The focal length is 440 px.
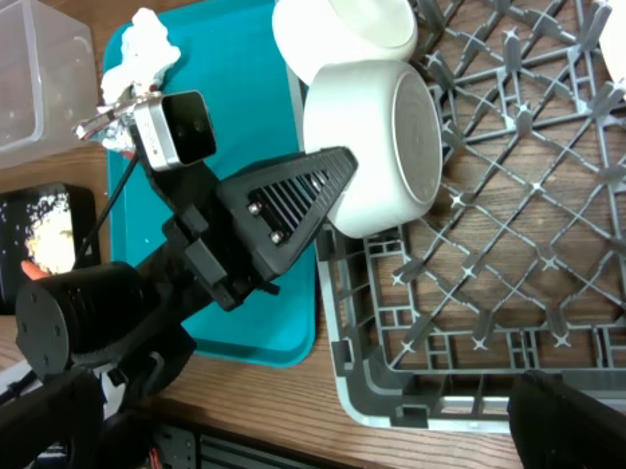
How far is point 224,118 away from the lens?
503 mm

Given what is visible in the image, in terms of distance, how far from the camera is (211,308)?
0.528 m

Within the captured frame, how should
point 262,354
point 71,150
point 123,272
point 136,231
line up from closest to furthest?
point 123,272, point 262,354, point 136,231, point 71,150

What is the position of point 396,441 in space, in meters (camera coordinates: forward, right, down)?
(0.436, 0.083, 0.207)

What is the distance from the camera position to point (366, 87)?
241mm

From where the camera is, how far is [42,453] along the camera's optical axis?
75 mm

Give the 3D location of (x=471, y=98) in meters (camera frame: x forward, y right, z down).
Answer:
(0.380, 0.138, -0.119)

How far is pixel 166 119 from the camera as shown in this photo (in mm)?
245

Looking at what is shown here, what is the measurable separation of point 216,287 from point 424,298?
231mm

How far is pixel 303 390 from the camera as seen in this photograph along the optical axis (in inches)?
18.92

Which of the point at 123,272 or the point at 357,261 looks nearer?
the point at 123,272

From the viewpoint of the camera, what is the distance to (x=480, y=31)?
362mm

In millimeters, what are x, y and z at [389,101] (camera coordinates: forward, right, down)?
(237, 42, -73)

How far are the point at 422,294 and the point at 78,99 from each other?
0.491 meters

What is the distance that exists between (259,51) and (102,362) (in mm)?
358

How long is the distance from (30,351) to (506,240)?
0.364 metres

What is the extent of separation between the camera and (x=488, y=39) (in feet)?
1.220

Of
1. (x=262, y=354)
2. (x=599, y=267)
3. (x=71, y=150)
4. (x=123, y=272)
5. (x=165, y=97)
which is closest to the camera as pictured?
(x=165, y=97)

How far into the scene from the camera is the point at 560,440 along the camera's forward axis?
79 millimetres

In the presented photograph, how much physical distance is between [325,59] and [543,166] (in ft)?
0.663

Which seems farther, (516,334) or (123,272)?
(516,334)

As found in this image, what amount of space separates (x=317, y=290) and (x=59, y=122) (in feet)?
1.239

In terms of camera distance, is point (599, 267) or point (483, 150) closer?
point (599, 267)
